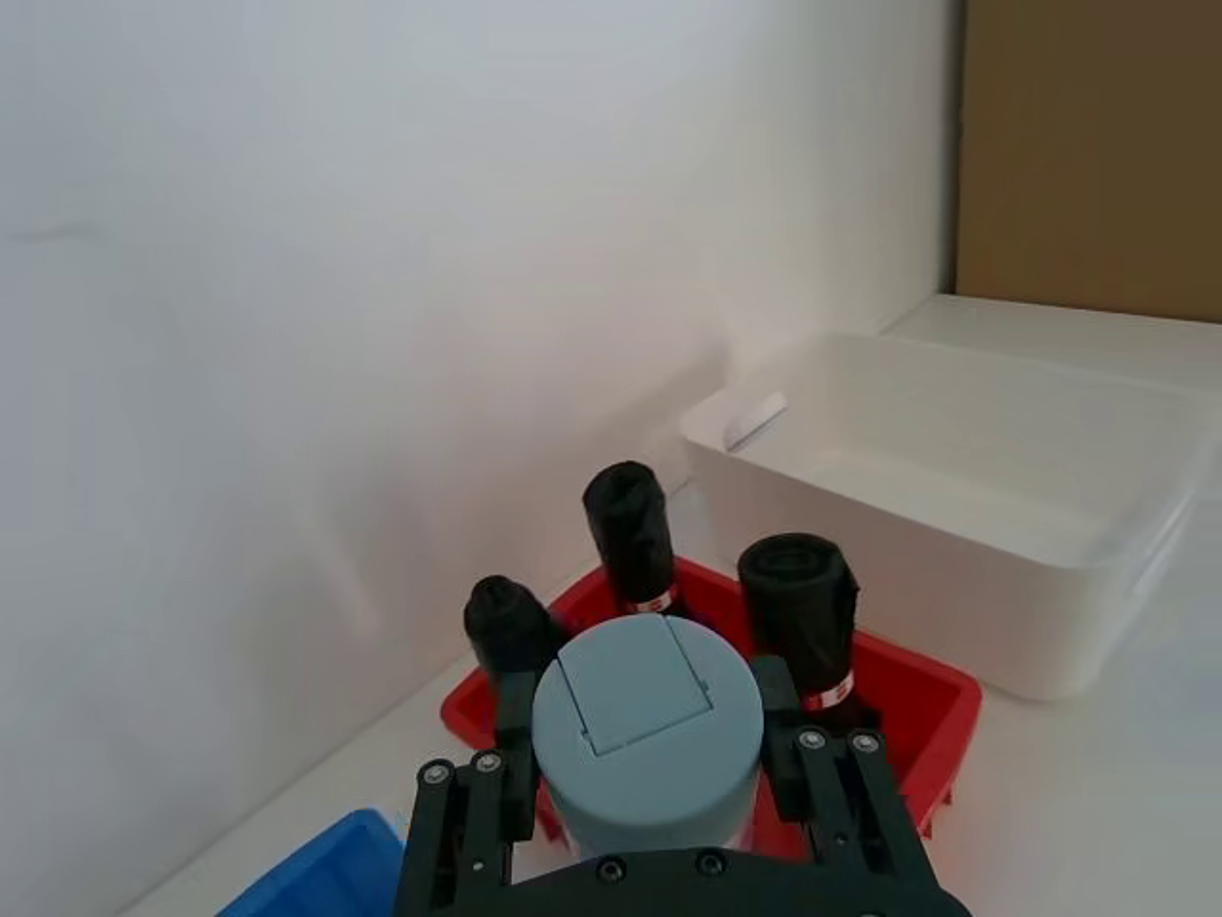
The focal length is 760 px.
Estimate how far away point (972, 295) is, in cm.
89.0
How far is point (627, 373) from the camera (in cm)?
60.6
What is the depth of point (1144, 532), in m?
0.39
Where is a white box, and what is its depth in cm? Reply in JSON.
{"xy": [1003, 497], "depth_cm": 57.4}
